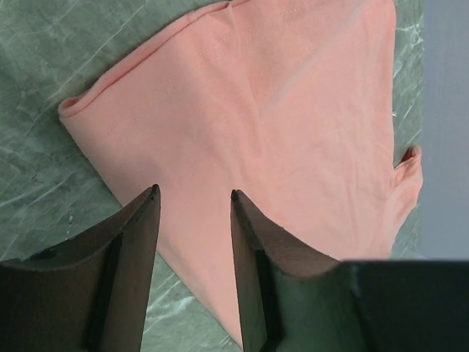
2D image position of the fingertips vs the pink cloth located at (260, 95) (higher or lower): lower
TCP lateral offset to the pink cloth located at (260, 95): right by 4.4 centimetres
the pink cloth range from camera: 24.7 centimetres
